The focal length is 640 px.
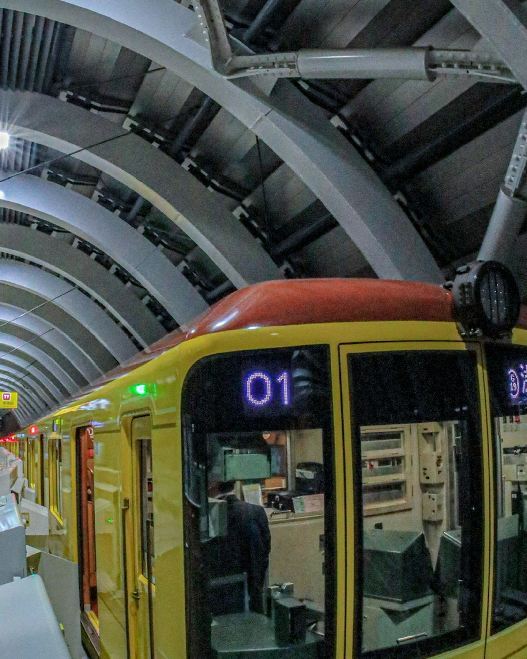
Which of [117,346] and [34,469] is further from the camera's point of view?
[117,346]

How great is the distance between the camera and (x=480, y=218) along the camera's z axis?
8.63 m

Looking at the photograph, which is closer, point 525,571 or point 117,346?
point 525,571

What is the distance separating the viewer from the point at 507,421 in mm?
3411

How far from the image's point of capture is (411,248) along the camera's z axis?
8.39 meters

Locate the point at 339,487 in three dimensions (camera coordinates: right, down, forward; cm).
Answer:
(32, 68, 287)

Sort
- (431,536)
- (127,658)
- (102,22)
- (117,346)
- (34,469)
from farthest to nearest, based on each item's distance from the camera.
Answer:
1. (117,346)
2. (34,469)
3. (102,22)
4. (127,658)
5. (431,536)

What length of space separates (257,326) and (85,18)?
22.8 ft

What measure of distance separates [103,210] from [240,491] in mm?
12029

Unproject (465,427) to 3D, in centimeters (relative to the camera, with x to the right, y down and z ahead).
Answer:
(95, 46, 323)

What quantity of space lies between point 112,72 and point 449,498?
975 cm

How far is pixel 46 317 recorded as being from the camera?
908 inches

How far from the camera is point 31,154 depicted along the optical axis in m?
13.1

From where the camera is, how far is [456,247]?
921 centimetres

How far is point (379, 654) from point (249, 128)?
6973 millimetres

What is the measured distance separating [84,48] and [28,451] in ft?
33.8

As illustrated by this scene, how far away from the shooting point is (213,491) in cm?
277

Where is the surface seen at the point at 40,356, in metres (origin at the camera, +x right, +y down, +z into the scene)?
(-10.98, 1.34, 30.50)

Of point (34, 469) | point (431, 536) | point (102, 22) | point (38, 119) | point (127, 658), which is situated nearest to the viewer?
point (431, 536)

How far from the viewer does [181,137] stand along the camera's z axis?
431 inches

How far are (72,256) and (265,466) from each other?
15.5 m

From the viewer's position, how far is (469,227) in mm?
8844
